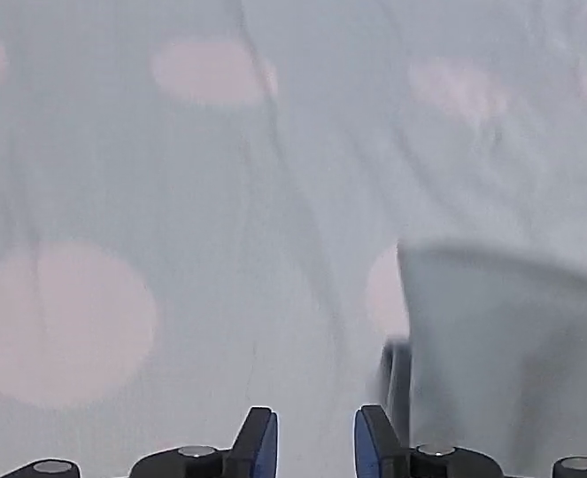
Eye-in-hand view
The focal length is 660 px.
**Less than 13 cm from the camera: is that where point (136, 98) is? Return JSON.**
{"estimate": false}

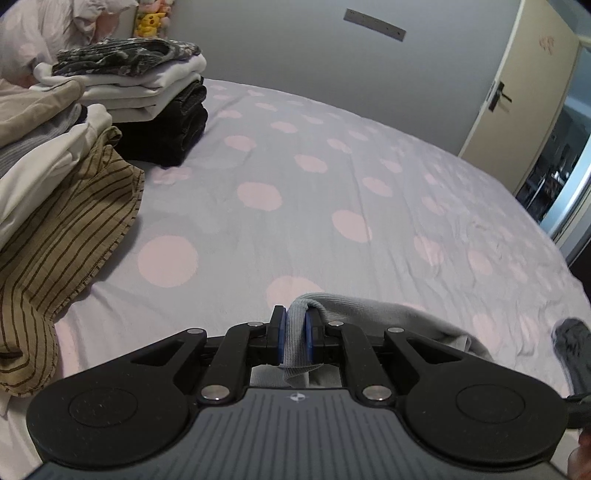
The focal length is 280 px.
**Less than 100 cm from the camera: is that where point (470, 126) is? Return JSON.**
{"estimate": false}

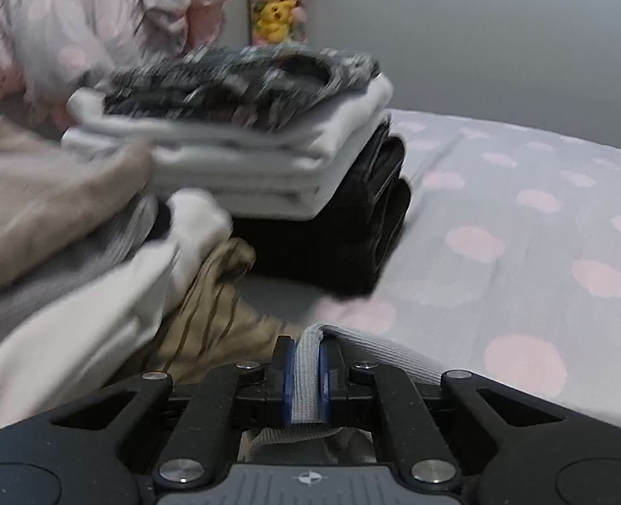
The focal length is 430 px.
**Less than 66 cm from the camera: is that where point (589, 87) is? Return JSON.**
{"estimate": false}

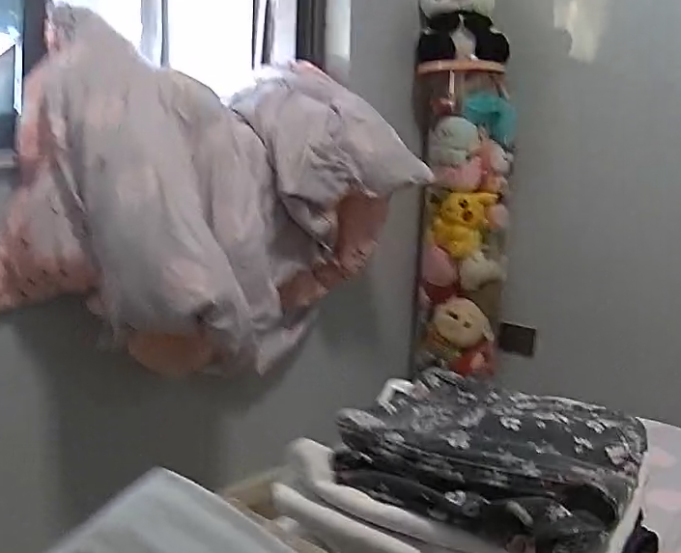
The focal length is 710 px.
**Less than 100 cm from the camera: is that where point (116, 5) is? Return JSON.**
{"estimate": false}

